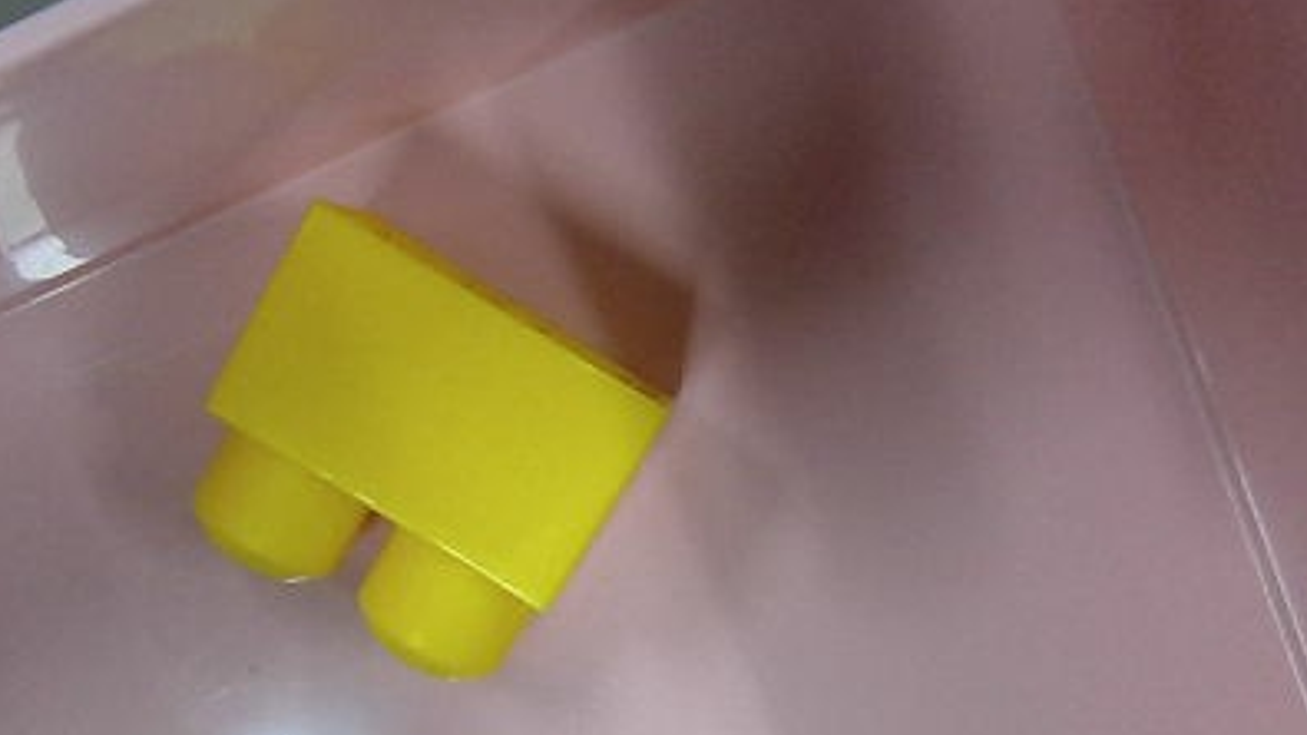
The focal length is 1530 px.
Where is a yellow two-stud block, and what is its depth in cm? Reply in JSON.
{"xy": [385, 389], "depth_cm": 23.7}
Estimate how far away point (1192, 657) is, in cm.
26.1
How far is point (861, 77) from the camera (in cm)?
25.1
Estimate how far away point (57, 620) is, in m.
0.28
